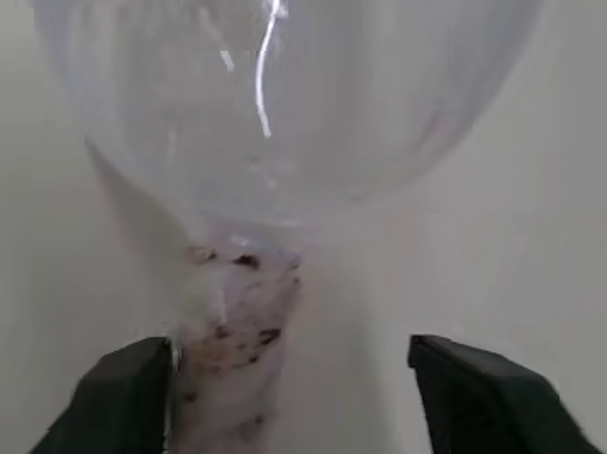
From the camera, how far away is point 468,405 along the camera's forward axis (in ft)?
0.263

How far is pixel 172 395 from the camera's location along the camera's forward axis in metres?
0.086

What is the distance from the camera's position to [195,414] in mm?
88

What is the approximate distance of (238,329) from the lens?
3.45 inches

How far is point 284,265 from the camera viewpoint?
0.298ft

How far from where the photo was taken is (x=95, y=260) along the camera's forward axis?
0.107 metres
